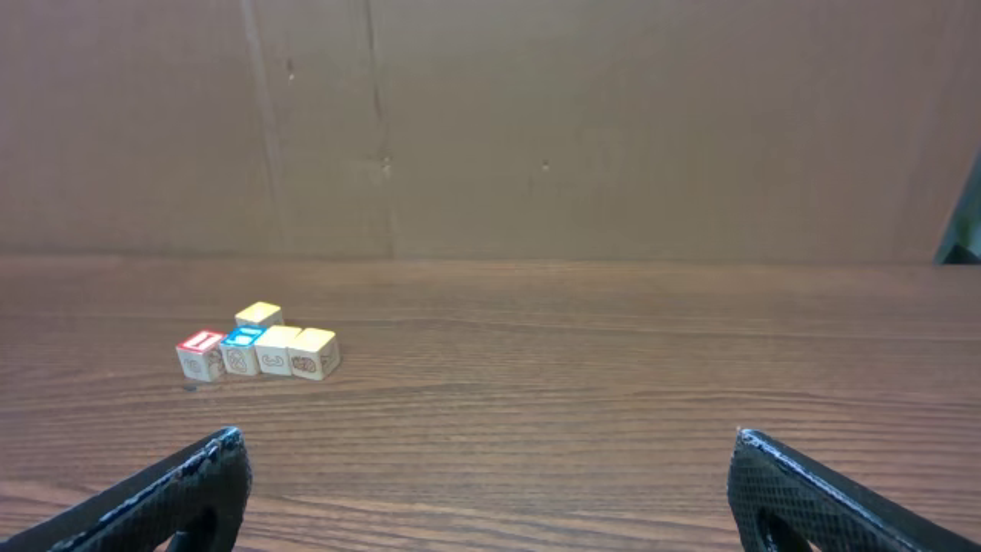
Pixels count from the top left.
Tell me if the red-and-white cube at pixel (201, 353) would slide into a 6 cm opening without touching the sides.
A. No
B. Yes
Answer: B
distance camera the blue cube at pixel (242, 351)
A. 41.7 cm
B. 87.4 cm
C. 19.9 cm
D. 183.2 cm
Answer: A
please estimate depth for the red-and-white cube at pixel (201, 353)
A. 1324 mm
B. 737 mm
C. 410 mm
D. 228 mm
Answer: C
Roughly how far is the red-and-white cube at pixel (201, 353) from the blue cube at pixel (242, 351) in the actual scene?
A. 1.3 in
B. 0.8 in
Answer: A
